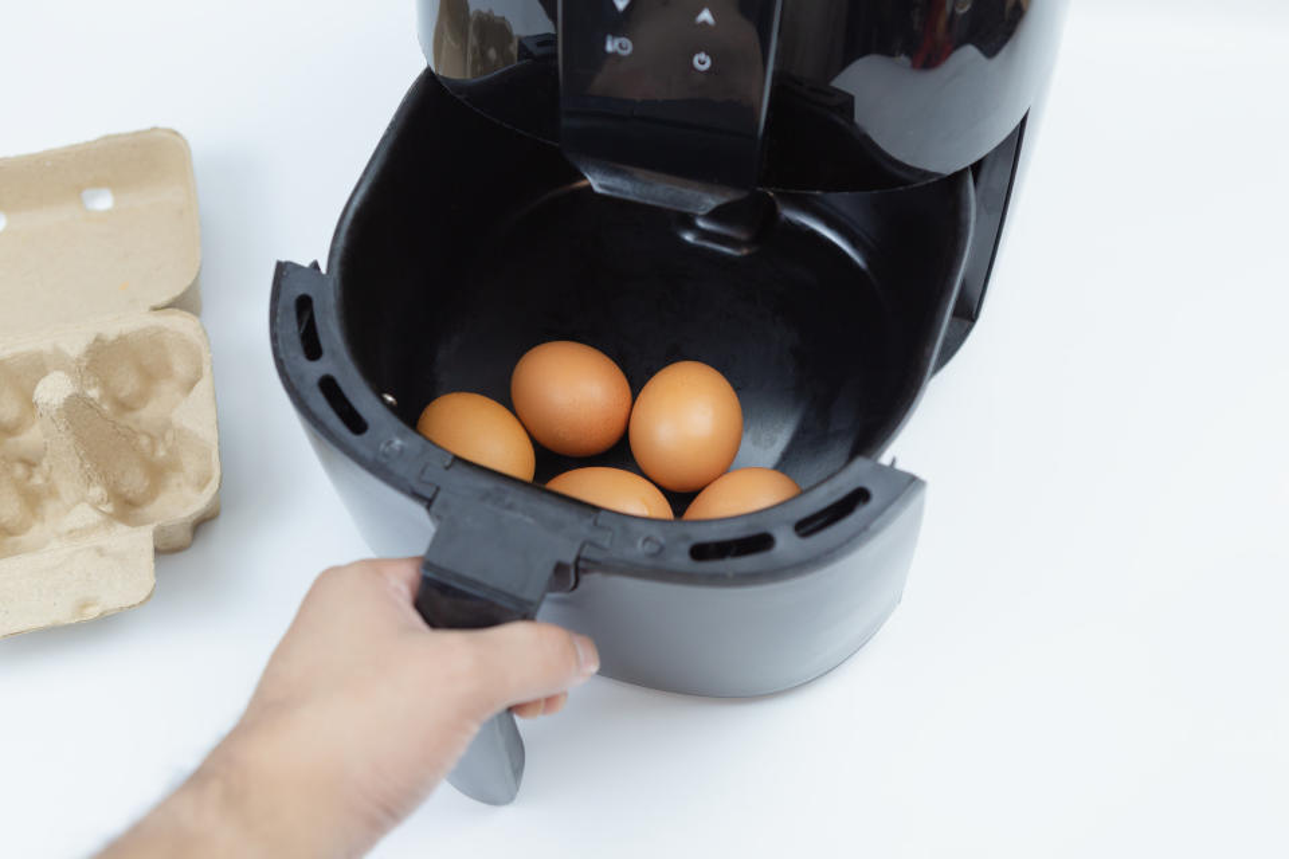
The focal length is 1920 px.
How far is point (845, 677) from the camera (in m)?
0.755
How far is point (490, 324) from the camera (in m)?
0.802
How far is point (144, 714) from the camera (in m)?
0.752
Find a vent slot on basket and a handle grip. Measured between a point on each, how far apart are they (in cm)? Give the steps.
Vent slot on basket: pixel (833, 513), depth ≈ 63.7 cm
Handle grip: pixel (492, 595), depth ≈ 61.3 cm
Difference across the image ≈ 11.4 cm
Depth difference = 63.7 − 61.3 = 2.4 cm
Straight-line distance = √(difference across the image² + depth difference²) = √(11.4² + 2.4²) = 11.6 cm
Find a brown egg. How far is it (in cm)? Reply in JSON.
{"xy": [686, 427], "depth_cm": 73.1}
